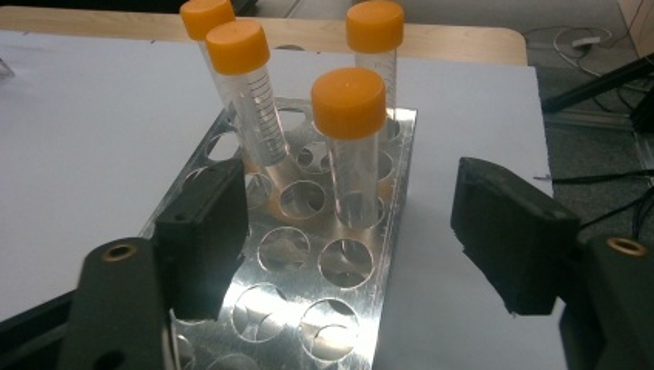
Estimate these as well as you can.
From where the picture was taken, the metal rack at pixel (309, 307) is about 11.0 cm away.
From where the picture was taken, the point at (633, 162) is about 105.7 cm away.
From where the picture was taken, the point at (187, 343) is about 10.7 cm away.
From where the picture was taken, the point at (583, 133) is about 114.8 cm away.
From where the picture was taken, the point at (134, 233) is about 22.6 cm away.
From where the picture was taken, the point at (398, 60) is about 31.4 cm away.
